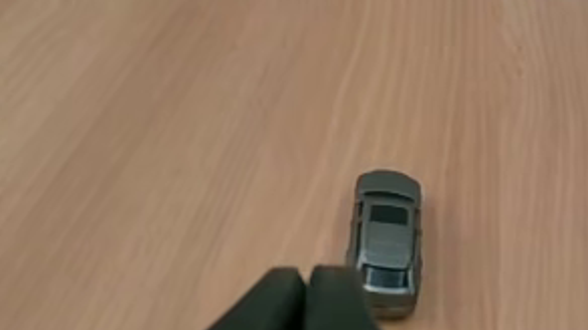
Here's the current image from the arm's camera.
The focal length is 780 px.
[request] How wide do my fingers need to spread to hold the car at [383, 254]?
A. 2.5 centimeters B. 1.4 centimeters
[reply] A
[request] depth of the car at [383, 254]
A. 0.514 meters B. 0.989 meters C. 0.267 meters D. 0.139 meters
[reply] C
